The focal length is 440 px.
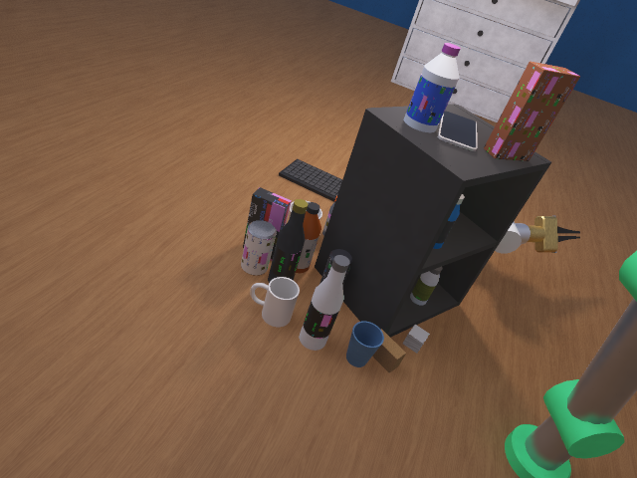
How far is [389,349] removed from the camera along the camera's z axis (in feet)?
3.012

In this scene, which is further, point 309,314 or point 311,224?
point 311,224

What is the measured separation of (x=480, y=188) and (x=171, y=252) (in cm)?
73.7

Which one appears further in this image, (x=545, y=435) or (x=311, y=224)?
(x=311, y=224)

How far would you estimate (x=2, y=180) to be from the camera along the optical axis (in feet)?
3.597

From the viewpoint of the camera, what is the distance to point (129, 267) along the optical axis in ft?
3.221

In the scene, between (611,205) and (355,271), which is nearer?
(355,271)

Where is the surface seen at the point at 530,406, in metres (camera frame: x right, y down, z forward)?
(0.457, 0.362, 0.956)

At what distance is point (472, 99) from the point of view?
2389mm

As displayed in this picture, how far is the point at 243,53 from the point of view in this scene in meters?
2.271

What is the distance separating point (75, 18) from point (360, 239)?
6.391ft

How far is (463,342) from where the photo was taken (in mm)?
1057

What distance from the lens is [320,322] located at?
2.871ft

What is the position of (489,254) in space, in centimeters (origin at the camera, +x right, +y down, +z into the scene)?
(40.1, 3.6, 103.8)

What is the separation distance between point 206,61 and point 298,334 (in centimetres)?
158.5

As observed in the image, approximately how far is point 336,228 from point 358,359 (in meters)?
0.300

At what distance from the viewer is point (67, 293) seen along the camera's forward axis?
2.917ft
